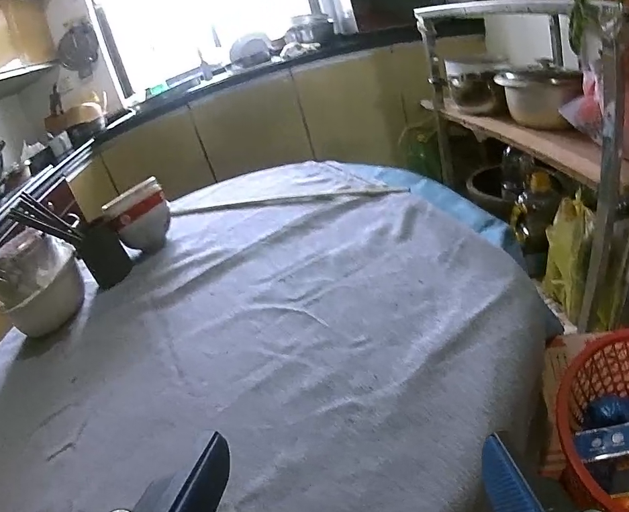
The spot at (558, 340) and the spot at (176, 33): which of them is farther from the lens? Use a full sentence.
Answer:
In this photo, of the spot at (558, 340) and the spot at (176, 33), the more distant one is the spot at (176, 33).
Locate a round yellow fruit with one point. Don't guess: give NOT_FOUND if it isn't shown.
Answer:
NOT_FOUND
